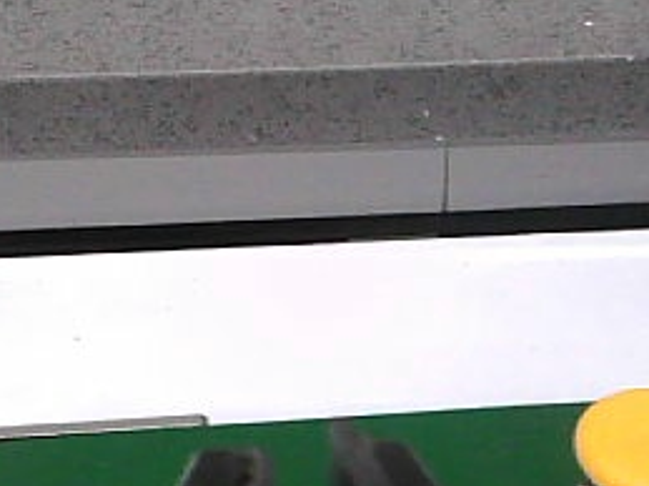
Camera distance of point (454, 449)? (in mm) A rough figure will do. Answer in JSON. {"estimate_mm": 388}
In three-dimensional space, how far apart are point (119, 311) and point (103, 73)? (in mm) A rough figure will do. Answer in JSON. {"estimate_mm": 106}
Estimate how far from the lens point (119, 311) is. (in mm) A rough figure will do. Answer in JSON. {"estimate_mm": 551}
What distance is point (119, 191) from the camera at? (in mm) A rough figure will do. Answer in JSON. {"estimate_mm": 576}
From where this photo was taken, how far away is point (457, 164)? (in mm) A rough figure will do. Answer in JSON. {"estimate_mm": 575}
